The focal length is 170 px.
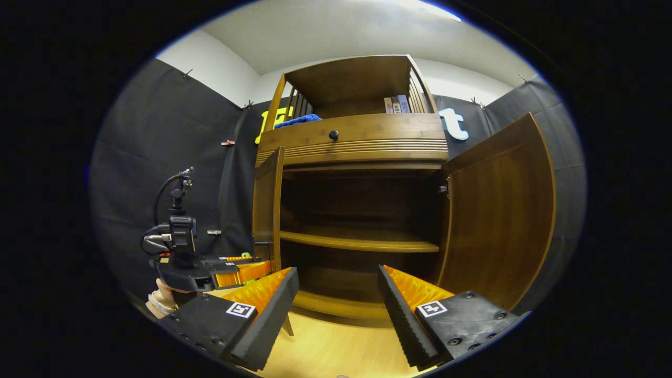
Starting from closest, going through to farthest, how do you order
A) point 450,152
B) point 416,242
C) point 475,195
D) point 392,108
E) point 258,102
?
point 475,195 < point 416,242 < point 392,108 < point 450,152 < point 258,102

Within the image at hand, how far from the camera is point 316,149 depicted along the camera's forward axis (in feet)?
1.445

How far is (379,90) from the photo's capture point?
71.5cm

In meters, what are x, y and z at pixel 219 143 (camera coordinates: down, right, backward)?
(-0.414, -0.877, -0.974)

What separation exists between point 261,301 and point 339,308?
0.551 metres

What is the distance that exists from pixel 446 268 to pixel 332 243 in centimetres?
28.4

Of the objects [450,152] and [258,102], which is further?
[258,102]

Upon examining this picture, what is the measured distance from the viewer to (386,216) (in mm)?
741

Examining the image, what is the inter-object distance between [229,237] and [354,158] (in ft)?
3.698

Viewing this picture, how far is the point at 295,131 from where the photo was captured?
477mm

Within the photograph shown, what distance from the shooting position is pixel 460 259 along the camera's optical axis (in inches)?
8.74

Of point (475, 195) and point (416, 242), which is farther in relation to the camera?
point (416, 242)

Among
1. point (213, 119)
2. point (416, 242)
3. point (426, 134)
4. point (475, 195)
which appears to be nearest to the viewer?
point (475, 195)

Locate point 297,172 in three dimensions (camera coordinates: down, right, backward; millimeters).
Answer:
(-70, -119, -492)

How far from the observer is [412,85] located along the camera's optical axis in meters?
0.555

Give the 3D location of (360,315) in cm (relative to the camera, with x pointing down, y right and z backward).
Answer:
(46.4, 7.7, -41.9)

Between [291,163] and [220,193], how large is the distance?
2.880 feet

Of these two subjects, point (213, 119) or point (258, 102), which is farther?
point (258, 102)

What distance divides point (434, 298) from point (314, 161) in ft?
1.376

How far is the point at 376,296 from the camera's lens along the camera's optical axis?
1.768 ft

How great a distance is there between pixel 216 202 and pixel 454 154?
1.557 m

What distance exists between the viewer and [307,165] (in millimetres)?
453

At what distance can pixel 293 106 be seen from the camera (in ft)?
2.460
